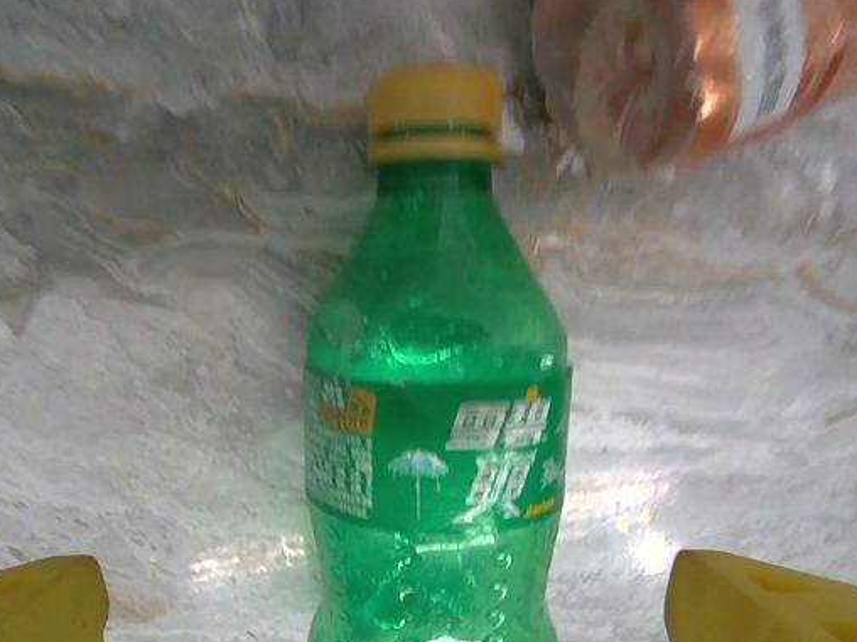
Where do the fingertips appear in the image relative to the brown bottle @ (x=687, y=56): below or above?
Below.
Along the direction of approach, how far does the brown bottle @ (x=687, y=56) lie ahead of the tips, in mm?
Approximately 62 millimetres.
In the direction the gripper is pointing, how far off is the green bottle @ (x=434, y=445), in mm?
Approximately 40 millimetres.
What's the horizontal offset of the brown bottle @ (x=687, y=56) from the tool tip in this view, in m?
0.055 metres right.
